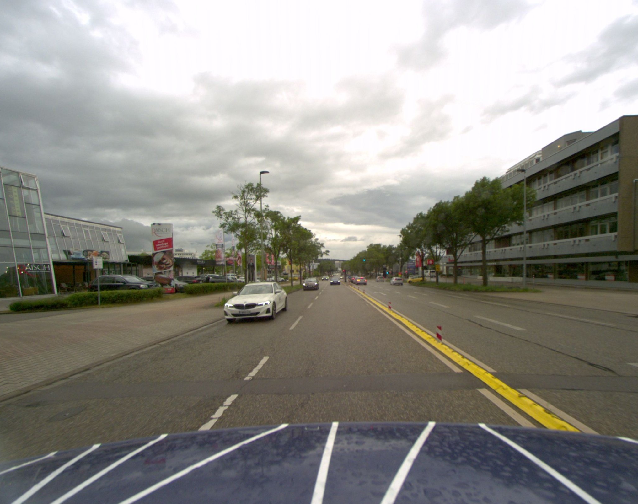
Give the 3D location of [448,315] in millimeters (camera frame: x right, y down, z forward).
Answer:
(5448, 2652, 11368)

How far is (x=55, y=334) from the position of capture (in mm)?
8884

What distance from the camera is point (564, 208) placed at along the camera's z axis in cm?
3368

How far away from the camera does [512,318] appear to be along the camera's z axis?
10.4 metres

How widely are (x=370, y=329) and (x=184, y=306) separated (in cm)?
1213

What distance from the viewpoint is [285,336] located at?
8.17 m

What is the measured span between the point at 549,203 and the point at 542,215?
2.22m

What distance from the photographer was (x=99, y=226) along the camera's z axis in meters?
36.9

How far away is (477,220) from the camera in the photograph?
86.4 feet

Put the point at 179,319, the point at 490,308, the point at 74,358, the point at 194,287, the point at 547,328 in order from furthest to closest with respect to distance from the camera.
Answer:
the point at 194,287, the point at 490,308, the point at 179,319, the point at 547,328, the point at 74,358

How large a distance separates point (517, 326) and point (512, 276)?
41.7 m

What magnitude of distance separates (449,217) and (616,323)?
2358cm

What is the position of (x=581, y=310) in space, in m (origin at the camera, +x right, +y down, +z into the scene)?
(12.72, 2.80, 12.79)

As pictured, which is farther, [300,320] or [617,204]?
[617,204]

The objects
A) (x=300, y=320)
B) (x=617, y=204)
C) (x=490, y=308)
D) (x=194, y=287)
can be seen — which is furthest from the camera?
(x=617, y=204)

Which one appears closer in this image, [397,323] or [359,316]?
[397,323]

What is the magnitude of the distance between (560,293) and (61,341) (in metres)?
28.3

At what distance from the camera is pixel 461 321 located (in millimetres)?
9798

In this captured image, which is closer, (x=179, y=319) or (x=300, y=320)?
(x=300, y=320)

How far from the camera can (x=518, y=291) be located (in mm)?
22696

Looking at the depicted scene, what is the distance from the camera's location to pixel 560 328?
27.3 feet

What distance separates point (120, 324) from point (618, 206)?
40.7m

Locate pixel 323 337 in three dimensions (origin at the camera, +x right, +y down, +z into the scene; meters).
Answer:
(0.15, 2.39, 7.73)
